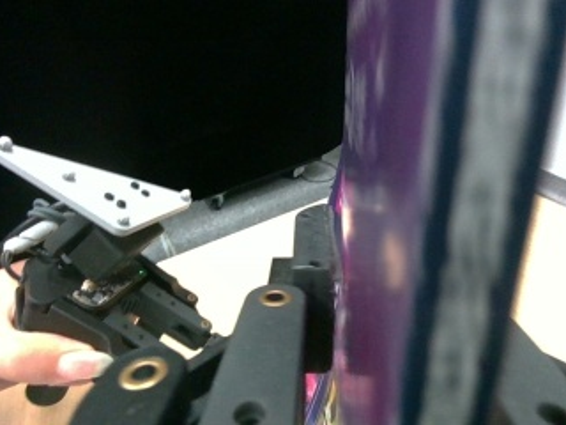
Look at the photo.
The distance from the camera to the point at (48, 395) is 0.254 m.
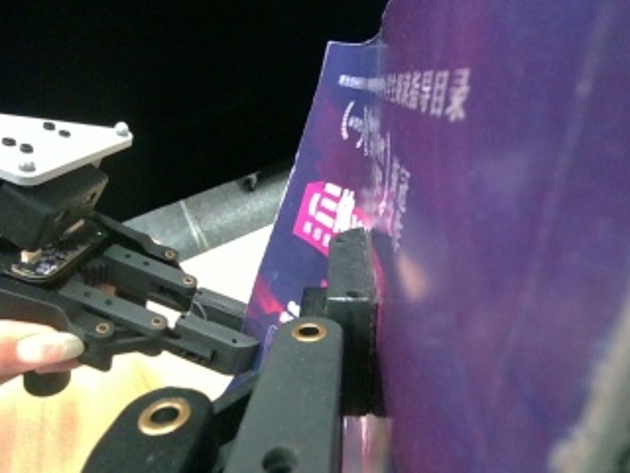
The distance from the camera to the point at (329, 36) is 1.334 m.
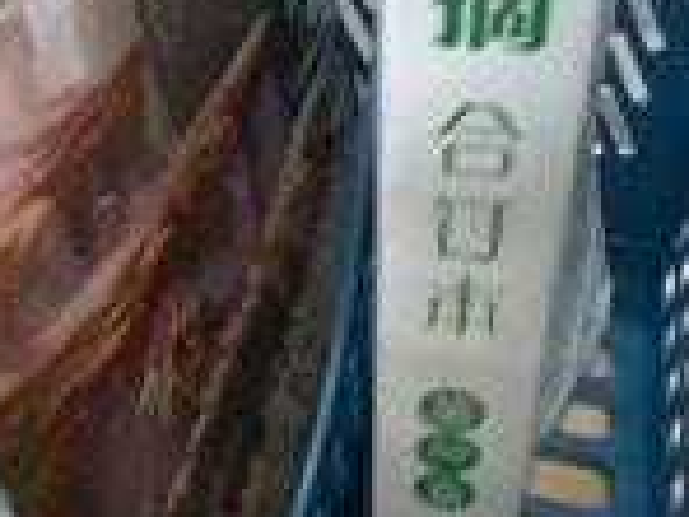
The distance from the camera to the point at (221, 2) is 0.199 m.
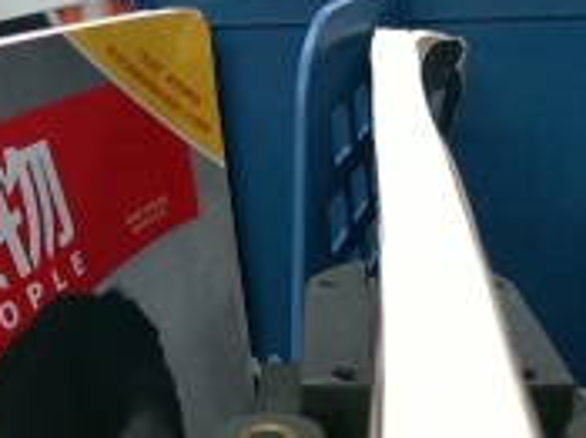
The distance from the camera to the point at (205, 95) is 0.232 m.
